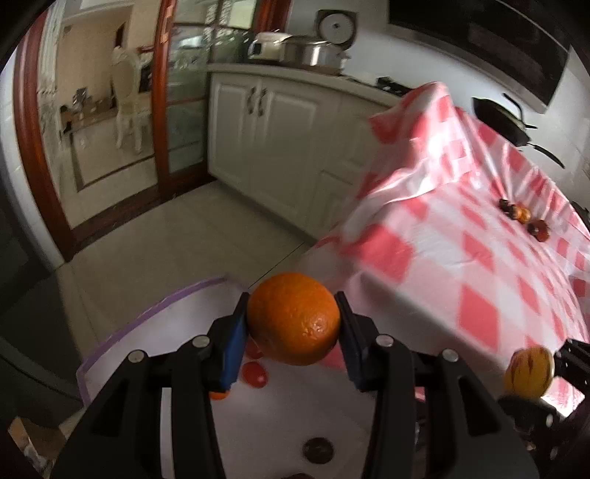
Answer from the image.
Guess how far the white purple-edged bin seen at (121, 331) is from the lens. Roughly is fine.
roughly 18 centimetres
Check which of the surface at (424, 223) and the orange seen at (293, 318) is farther from the camera.
the surface at (424, 223)
Not the pixel distance, the real one: how far is the white purple-edged bin seen at (121, 331) from the orange seen at (293, 318)? Roughly is fine.
roughly 22 centimetres
Judging from the image, how far is the surface at (202, 266) from the surface at (321, 270)? Roughly is fine.
roughly 88 centimetres
Length of the straight line joining the surface at (156, 116) and the surface at (452, 112)? Roughly is fine.
roughly 132 centimetres
